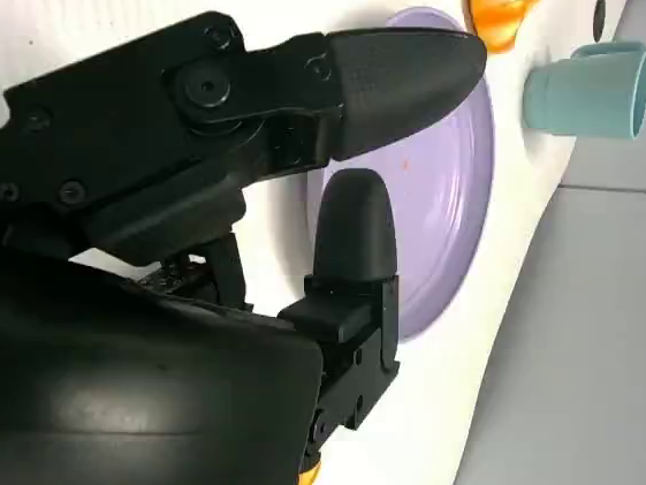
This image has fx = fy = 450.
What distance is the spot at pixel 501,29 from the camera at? 31.2 centimeters
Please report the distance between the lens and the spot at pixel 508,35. 31.8 centimeters
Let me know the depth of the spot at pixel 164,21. 16.2 centimeters
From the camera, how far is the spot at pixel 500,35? 31.6 centimeters
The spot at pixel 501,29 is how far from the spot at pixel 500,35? 0.5 centimeters
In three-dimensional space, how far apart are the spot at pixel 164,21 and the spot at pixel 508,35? 25.5 centimeters
